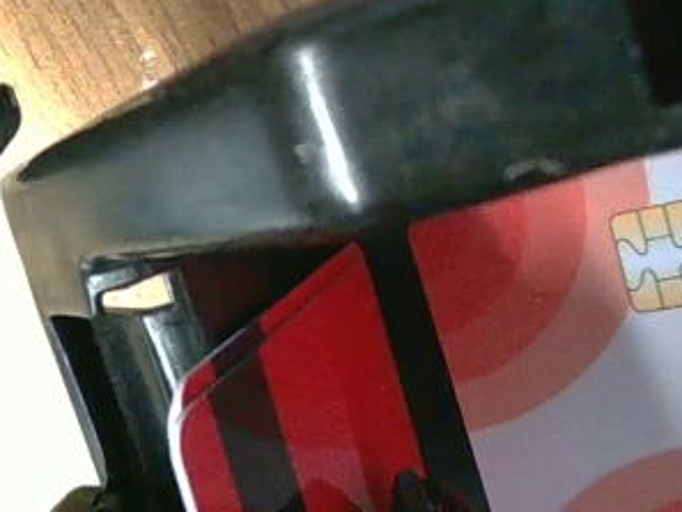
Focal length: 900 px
[INFO] depth reading for pixel (x=396, y=393): 10.0 centimetres
[INFO] depth reading for pixel (x=276, y=340): 8.0 centimetres
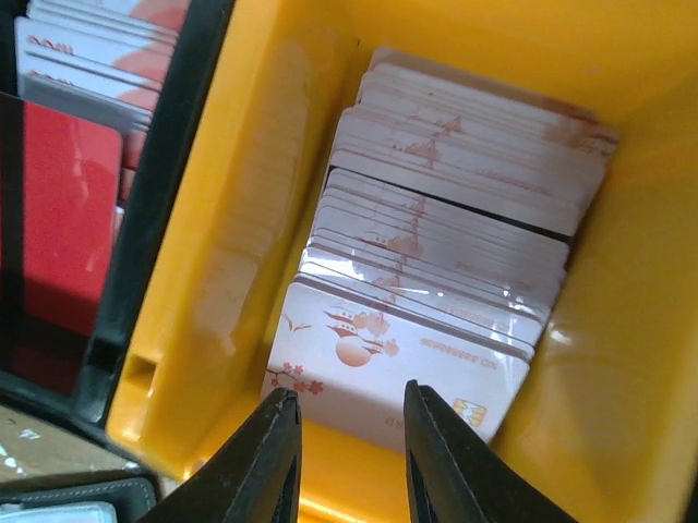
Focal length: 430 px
[INFO] depth reading for pixel (x=205, y=375): 11.9 centimetres
[INFO] depth reading for pixel (x=460, y=379): 14.9 centimetres
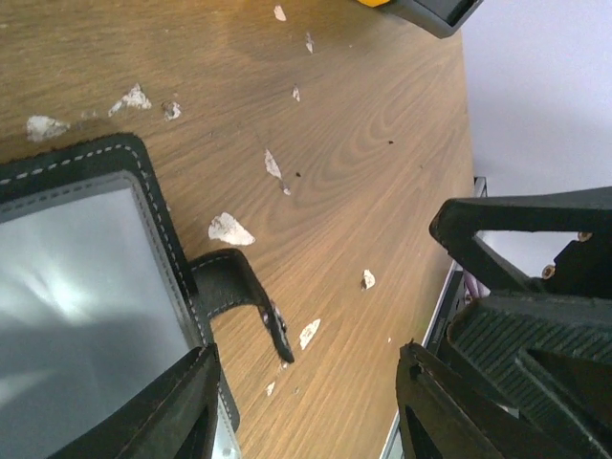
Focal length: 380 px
[INFO] depth reading for pixel (x=104, y=131): 9.5 centimetres
[INFO] depth reading for pixel (x=290, y=328): 16.4 centimetres
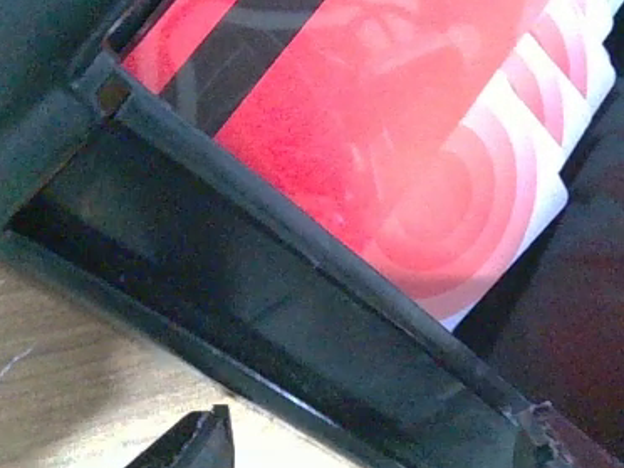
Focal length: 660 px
[INFO] depth reading for pixel (x=91, y=131): 6.3 centimetres
[INFO] depth reading for pixel (x=579, y=5): 14.0 centimetres
